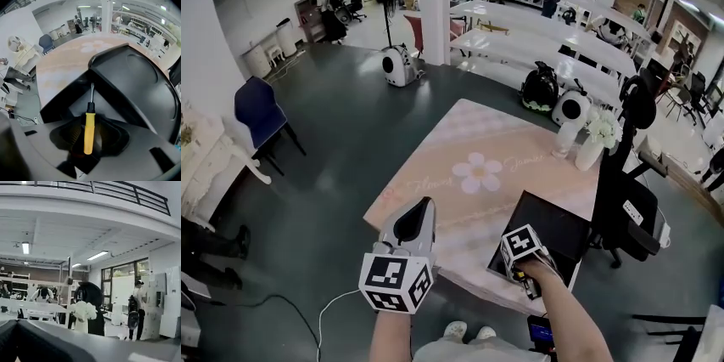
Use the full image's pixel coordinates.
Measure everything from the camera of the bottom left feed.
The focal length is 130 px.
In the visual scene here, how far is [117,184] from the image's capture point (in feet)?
10.605

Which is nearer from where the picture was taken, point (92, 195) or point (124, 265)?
point (92, 195)

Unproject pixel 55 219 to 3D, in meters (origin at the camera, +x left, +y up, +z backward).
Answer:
(0.587, 0.998, -2.287)

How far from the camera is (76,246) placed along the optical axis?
4.702 meters

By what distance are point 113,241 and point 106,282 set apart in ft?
10.761

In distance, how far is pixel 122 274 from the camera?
21.584 ft

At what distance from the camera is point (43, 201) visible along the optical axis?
6.504ft

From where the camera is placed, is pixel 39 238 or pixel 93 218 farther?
pixel 39 238

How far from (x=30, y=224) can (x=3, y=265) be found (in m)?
4.420

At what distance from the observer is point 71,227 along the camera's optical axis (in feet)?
10.972

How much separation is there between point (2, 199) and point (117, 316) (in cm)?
607.1

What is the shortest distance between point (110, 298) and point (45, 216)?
18.785 feet

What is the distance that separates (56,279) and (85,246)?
3282mm

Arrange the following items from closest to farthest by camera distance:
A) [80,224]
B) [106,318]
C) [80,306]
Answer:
[80,306] < [80,224] < [106,318]

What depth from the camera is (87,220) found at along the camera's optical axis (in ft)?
8.162

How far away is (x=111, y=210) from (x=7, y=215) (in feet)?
6.674

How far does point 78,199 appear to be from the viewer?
7.227ft

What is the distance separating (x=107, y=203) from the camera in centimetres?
246.1

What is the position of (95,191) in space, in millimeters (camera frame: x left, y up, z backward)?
(-255, 1817, -2866)

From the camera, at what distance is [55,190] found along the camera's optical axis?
6.653 ft

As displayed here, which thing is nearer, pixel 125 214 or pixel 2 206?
pixel 2 206

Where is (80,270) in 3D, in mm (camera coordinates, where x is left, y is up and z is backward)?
(574, 69, -7585)

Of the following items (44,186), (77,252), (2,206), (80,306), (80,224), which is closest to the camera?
(80,306)
